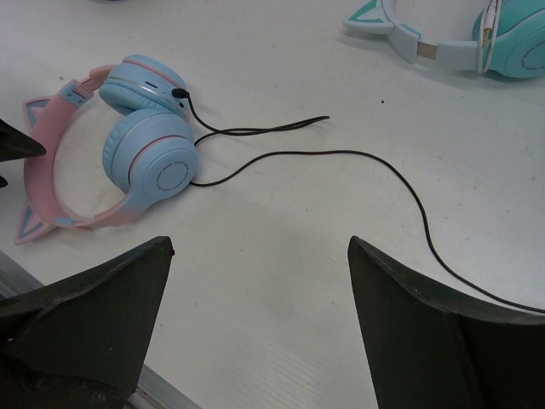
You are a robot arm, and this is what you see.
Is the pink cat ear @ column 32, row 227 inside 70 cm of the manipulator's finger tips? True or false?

true

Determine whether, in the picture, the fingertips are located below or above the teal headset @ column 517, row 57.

Below.

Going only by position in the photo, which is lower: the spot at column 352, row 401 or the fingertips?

The spot at column 352, row 401.

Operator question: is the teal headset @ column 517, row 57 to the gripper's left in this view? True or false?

false

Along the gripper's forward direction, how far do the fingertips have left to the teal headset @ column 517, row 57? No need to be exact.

19 cm.

